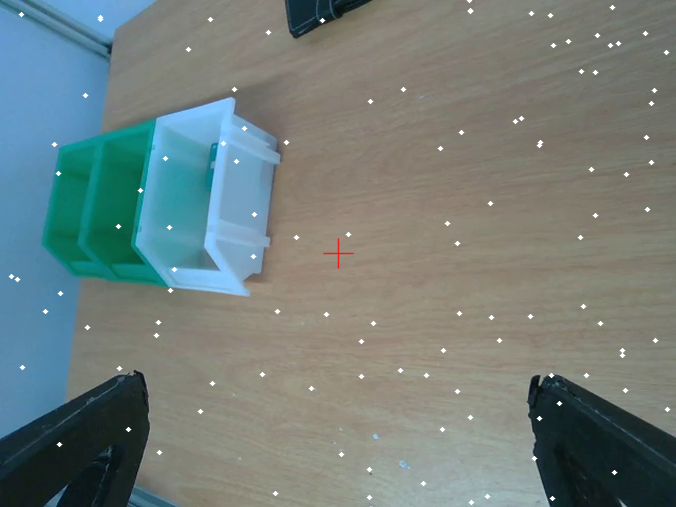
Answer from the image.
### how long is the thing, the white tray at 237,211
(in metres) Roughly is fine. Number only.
0.19

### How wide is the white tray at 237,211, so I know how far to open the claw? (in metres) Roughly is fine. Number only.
0.13

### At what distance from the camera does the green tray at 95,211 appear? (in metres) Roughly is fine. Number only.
0.50

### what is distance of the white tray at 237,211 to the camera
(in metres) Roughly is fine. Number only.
0.39

